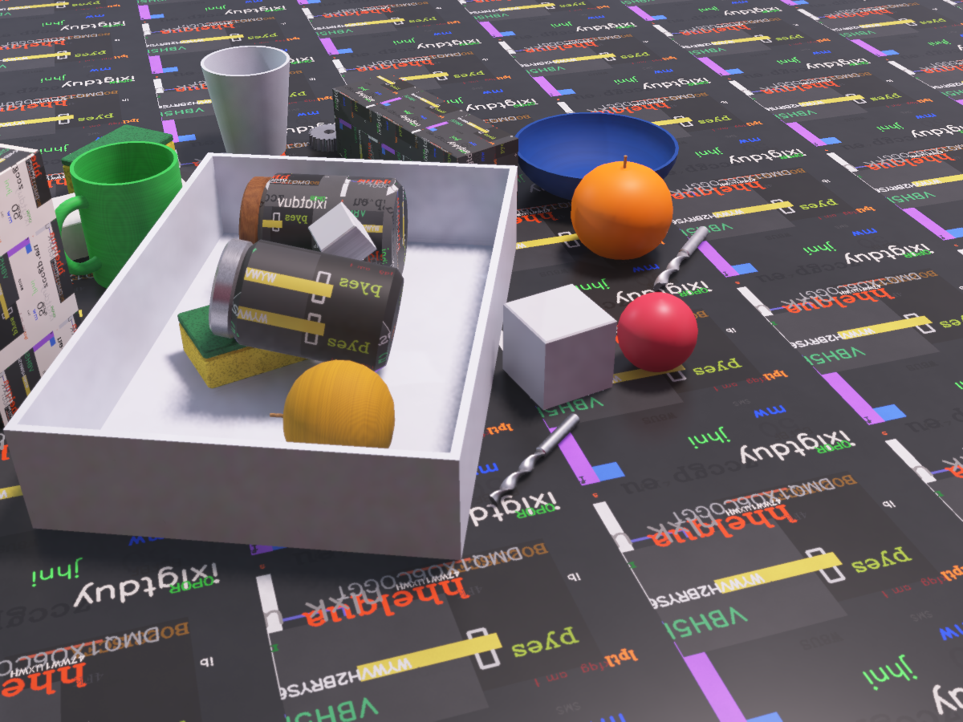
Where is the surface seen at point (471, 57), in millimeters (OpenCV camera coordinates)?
(-12, -362, 1365)

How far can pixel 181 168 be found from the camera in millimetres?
1110

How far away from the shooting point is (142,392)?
0.800m

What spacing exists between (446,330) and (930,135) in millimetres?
607

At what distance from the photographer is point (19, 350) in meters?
0.767

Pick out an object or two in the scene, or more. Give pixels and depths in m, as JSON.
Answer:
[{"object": "cube", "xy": [342, 234], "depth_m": 0.817}, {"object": "mug", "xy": [120, 204], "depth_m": 0.874}]

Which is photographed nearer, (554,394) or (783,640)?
(783,640)

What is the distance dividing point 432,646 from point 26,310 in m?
0.369

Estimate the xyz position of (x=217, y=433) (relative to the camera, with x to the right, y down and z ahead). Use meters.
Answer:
(-0.175, 0.048, 0.761)

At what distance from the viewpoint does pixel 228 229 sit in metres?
0.993

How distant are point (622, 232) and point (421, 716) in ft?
1.517

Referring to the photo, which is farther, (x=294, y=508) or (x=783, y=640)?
(x=294, y=508)

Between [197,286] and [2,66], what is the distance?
0.612 m

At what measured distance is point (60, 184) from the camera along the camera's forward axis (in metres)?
1.082

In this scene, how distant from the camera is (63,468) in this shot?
66.0 centimetres

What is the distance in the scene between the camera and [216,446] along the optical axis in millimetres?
637

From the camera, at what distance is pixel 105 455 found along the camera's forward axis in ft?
2.134
